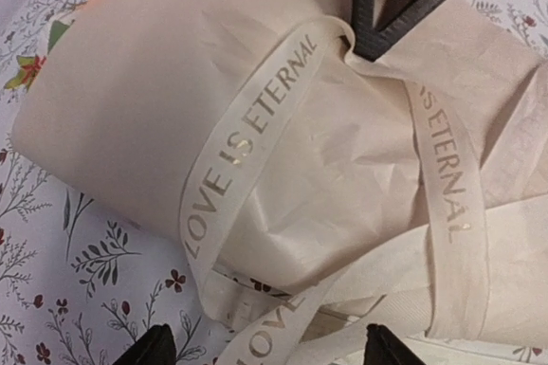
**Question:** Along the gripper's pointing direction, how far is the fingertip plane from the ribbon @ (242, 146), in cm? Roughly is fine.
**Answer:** Approx. 5 centimetres

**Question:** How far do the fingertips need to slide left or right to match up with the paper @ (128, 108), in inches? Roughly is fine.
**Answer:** Left 2 inches

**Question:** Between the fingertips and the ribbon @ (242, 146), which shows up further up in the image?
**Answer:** The ribbon @ (242, 146)

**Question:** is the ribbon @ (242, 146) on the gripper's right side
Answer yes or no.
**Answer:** No

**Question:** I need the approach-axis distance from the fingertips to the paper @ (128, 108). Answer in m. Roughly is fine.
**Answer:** Approx. 0.06 metres

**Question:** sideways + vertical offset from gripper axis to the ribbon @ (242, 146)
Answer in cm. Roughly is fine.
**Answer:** Left 1 centimetre / up 5 centimetres

